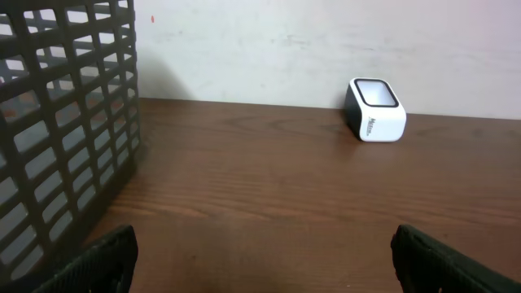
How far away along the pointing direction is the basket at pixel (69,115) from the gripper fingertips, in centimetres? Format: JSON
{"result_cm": 14.5}
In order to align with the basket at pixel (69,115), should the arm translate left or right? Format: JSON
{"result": "left"}
